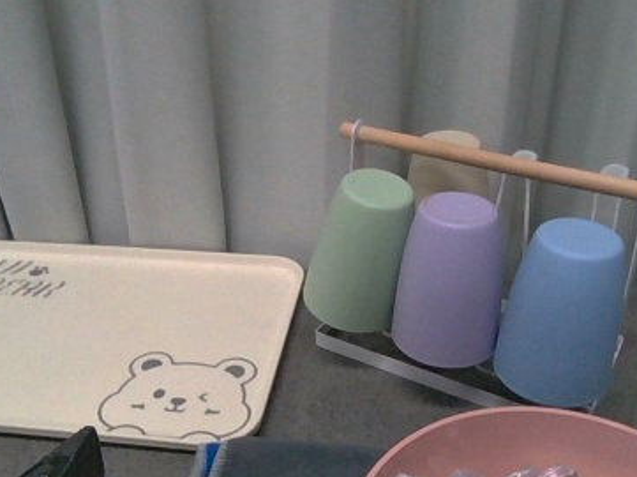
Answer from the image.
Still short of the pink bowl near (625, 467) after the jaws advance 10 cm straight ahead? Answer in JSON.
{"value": true}
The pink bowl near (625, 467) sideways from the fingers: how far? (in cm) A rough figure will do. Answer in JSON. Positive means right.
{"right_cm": 15}
